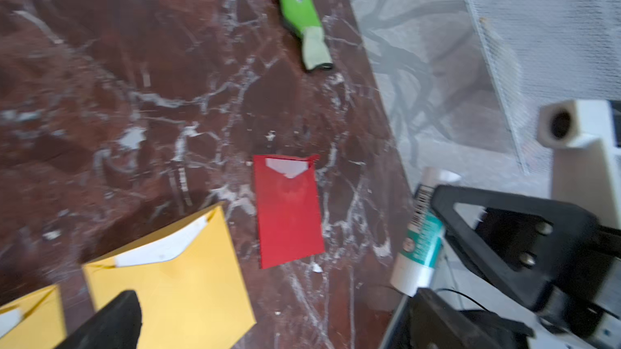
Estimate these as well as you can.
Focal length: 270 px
How far is the glue stick @ <419, 239> from my fingertips? Answer in a sentence. The glue stick @ <419, 239> is located 144 mm from the end effector's fingertips.
how far do the fingers have to go forward to get to the red envelope @ <288, 214>
Answer in a sentence. To be level with the red envelope @ <288, 214>, the gripper must still advance 188 mm.
I need to line up with the red envelope @ <288, 214>. How far sideways? Answer in a sentence. Centering the tool tip on the red envelope @ <288, 214> calls for a sideways translation of 15 mm to the right.
